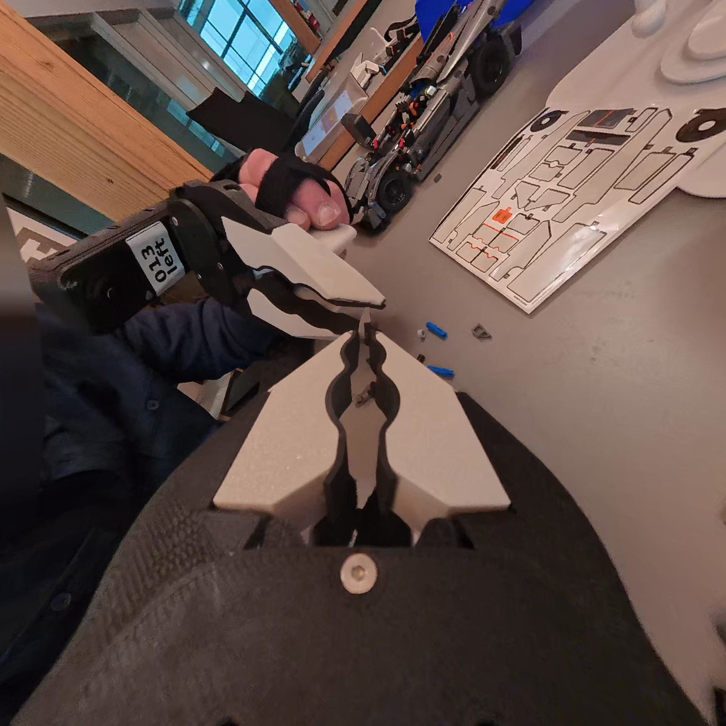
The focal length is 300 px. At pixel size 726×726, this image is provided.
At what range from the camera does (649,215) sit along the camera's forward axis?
176 millimetres

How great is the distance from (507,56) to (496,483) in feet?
1.58

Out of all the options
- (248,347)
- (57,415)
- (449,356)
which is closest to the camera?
(449,356)

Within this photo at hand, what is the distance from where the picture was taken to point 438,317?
0.26 metres

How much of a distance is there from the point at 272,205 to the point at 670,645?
0.833 ft

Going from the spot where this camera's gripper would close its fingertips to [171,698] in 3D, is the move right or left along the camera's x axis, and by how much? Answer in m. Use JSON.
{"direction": "left", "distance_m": 0.024}

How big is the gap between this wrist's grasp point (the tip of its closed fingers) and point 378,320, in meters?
0.17

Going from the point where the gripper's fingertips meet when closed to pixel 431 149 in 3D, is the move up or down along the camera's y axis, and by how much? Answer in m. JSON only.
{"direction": "up", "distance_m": 0.246}

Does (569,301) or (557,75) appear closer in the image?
(569,301)

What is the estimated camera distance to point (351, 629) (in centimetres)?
4.3

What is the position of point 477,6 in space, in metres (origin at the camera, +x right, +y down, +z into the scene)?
(0.124, -0.385, 0.330)

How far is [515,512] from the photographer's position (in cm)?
6.3

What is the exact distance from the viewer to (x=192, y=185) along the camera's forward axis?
0.17m

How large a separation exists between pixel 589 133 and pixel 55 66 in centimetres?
90.5

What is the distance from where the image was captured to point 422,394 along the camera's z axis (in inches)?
3.69

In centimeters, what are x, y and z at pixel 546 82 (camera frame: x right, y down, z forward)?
(17.9, -27.4, 29.7)

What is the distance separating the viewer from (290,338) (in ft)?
1.38

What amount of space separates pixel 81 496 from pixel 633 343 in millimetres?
478

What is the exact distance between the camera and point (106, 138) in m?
0.59

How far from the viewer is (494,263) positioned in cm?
23.6

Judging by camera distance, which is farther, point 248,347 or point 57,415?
point 248,347

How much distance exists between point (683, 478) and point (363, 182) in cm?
41.0

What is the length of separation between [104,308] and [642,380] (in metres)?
0.28

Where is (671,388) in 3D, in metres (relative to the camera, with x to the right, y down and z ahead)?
(0.139, 0.011, 0.137)

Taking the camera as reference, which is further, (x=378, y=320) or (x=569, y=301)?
(x=378, y=320)

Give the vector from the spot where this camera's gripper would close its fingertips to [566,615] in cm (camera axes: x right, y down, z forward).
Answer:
(3.0, 5.2, -10.7)

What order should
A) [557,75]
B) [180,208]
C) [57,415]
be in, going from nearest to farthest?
[180,208]
[557,75]
[57,415]
